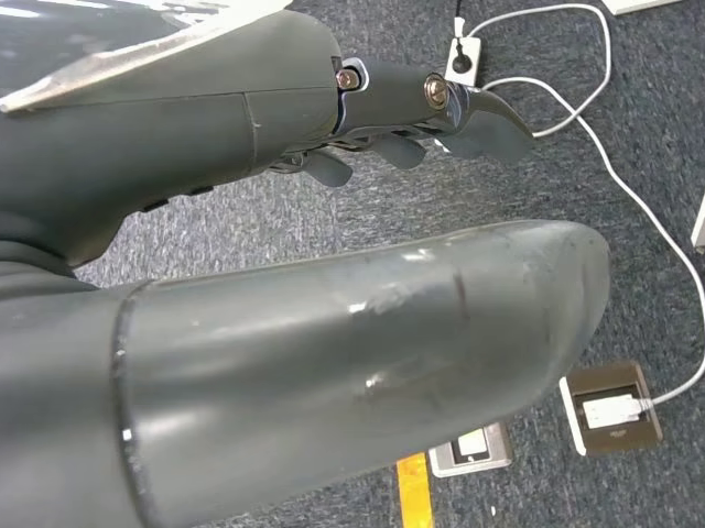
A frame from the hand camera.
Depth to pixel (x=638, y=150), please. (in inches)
I'd estimate 29 in.
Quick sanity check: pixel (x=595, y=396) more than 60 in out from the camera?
Nope
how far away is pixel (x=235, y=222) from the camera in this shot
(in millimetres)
Close to 872 mm.
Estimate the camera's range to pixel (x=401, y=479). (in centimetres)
Approximately 66 cm.
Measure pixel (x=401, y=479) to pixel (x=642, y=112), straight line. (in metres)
The distance is about 0.70 m.
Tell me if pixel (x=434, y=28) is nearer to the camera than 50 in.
Yep
